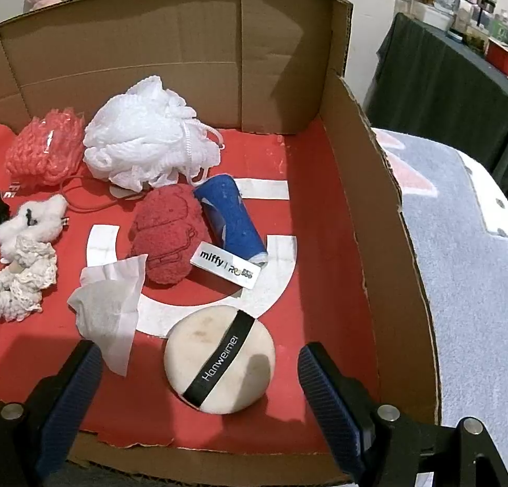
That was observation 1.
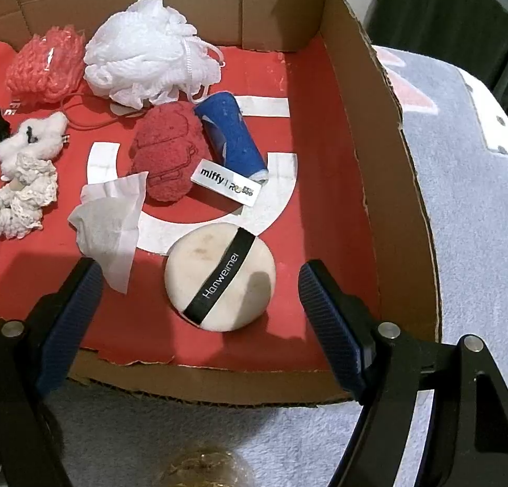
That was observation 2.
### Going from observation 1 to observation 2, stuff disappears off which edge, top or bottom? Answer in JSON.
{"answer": "top"}

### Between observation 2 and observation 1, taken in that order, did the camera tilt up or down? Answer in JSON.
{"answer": "up"}

